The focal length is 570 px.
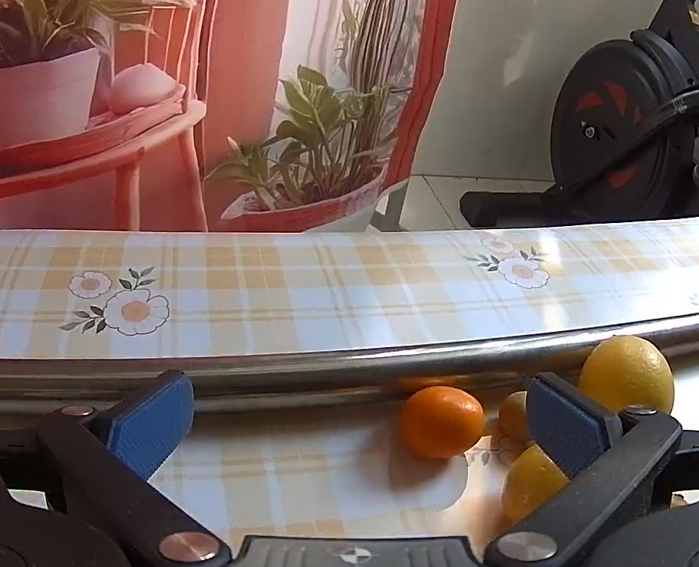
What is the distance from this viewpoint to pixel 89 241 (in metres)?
0.359

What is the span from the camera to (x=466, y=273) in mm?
393

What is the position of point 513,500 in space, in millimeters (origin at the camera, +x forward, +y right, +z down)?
(228, 70, 95)

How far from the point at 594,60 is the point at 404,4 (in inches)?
25.67

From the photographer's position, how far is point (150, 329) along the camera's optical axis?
304mm

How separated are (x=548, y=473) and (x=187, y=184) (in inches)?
22.36

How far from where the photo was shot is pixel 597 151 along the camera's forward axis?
46.98 inches

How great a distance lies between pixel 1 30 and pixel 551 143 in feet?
4.235

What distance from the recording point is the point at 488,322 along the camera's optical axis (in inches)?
13.97

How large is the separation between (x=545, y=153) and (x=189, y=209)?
115.1 centimetres

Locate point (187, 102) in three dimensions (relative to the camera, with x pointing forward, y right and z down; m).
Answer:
(0.610, -0.185, -0.204)

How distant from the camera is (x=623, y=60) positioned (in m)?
1.096

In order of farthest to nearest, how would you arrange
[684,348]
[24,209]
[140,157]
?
[140,157]
[24,209]
[684,348]

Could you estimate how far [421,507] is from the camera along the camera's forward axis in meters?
0.245

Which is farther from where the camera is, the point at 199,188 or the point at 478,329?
the point at 199,188

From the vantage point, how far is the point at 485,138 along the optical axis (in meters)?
1.462

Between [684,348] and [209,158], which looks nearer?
[684,348]

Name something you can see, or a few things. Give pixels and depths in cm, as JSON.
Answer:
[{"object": "exercise bike", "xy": [661, 108], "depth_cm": 97.8}]
